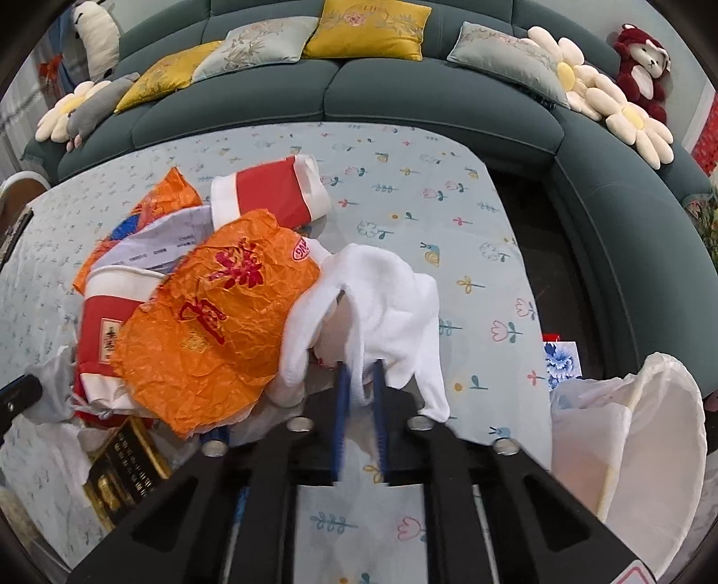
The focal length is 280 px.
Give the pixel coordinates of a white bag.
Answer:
[646,431]

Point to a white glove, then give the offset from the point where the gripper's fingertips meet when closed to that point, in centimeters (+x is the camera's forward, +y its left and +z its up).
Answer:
(386, 292), offset (-0.4, -1.0, 4.1)

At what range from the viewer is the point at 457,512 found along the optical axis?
0.04 metres

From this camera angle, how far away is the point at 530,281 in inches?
28.36

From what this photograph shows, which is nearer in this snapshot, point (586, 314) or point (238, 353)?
point (238, 353)

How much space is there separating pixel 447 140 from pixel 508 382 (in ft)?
0.94

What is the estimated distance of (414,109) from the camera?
22.54 inches

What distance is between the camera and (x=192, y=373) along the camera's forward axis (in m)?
0.12

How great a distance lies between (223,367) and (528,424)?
0.18 m

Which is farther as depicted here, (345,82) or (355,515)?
(345,82)

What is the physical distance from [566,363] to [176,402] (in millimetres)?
543

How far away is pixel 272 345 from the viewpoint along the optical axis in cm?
13.0

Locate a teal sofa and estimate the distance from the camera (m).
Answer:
(404, 90), 0.554 m

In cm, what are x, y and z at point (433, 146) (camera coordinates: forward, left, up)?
(27.9, -8.4, 18.0)

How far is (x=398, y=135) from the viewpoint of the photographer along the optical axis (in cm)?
28.8

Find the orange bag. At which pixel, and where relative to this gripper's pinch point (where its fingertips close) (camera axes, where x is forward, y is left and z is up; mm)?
(211, 324), offset (1, 79, 25)

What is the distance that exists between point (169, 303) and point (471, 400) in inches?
7.18

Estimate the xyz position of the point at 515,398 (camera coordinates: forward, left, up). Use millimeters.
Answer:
(145, -95, -59)

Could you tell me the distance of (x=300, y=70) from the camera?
0.59 m

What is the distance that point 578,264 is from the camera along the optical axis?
1.918 feet
